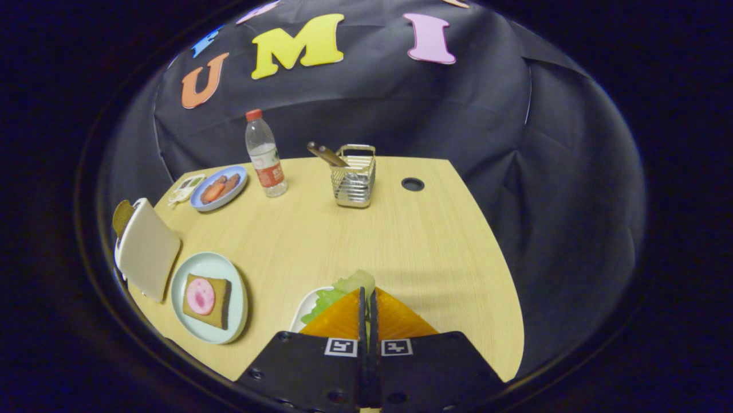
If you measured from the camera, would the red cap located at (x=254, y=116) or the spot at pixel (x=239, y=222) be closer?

The red cap located at (x=254, y=116)

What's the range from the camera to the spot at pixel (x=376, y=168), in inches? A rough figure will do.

20 in

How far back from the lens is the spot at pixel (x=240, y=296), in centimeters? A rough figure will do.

19 cm

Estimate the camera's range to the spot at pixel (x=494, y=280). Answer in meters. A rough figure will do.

0.24 m

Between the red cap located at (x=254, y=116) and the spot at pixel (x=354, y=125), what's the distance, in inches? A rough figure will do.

16 in

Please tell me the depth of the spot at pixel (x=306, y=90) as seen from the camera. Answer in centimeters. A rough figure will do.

47 cm

